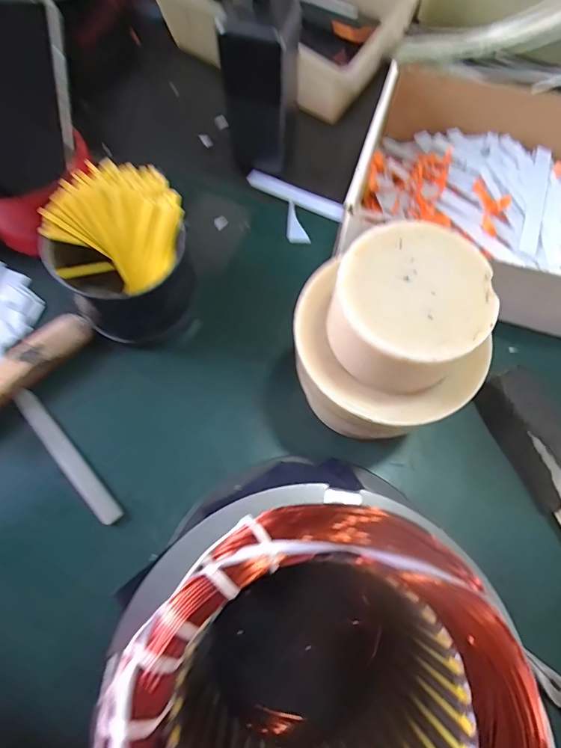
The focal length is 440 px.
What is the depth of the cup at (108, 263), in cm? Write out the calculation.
Edges: (123, 163), (124, 344)
Real size ≈ 14.4 cm
Size in the image = sqrt((124 - 123)^2 + (344 - 163)^2) = 181 px
Distance = focal length * real size / size in the image = 440 * 14.4 / 181 = 35.0 cm
